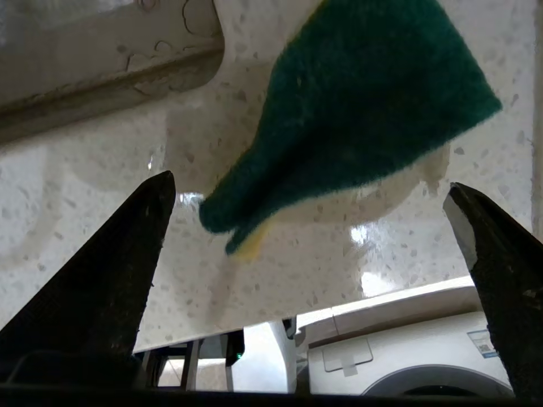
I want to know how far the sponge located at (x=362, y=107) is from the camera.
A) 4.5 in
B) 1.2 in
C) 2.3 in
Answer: A
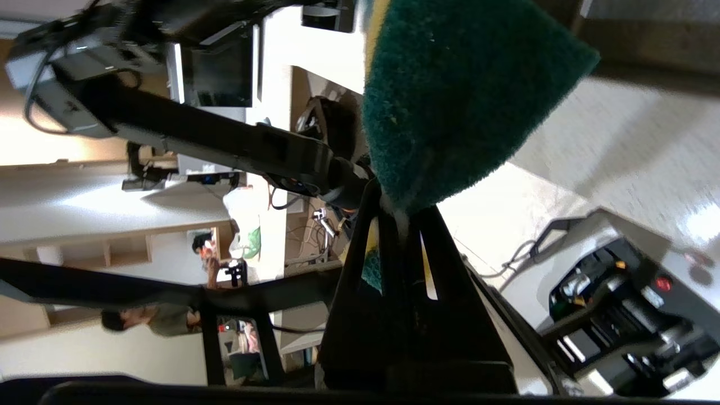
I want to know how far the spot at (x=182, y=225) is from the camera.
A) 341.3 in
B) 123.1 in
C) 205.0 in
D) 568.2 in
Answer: B
